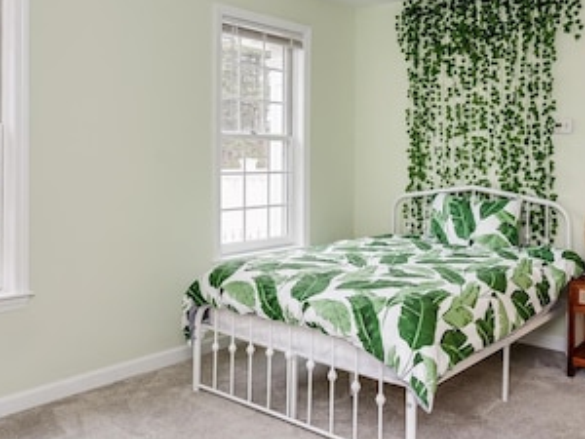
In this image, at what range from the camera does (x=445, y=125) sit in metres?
4.65

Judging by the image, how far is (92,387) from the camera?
3.57 metres

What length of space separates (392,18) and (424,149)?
1143 mm

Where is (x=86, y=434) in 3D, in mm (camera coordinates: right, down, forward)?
(-958, 991, 3024)

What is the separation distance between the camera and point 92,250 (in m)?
3.52

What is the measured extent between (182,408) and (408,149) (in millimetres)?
2672

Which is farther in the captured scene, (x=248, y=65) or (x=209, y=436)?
(x=248, y=65)

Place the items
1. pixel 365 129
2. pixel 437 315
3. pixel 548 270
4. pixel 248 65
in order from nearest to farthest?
pixel 437 315 < pixel 548 270 < pixel 248 65 < pixel 365 129

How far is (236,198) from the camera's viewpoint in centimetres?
442

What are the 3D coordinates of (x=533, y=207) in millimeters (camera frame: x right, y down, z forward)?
(1706, -90, 4273)

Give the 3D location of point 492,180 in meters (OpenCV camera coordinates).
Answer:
(1.47, -0.29, 4.42)

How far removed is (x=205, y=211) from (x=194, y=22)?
1237mm

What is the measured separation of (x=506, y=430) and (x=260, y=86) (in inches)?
109

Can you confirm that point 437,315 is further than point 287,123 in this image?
No

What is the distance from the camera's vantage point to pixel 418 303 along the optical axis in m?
2.62

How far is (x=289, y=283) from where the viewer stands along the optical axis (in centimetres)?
304

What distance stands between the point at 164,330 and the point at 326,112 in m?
2.14

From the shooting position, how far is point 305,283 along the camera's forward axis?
118 inches

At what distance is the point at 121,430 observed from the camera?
3.06 meters

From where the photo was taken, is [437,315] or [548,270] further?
[548,270]

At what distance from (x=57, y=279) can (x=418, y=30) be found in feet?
10.5

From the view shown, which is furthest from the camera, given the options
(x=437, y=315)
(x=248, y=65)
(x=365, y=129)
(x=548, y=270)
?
(x=365, y=129)

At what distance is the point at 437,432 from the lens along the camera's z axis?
118 inches
